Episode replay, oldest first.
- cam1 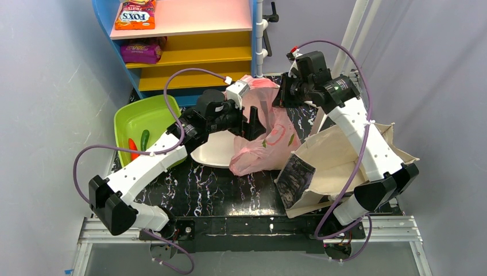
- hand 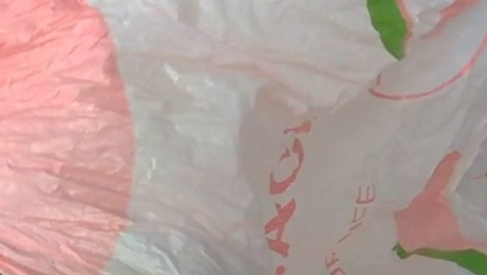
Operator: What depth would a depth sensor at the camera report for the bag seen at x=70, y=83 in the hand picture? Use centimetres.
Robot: 11.1cm.
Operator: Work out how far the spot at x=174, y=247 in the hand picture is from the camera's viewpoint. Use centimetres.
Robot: Its depth is about 10.0cm.
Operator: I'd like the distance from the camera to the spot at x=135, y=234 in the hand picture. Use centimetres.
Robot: Somewhere near 9.9cm.
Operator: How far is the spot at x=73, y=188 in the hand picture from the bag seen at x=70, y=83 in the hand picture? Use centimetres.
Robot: ~2.0cm
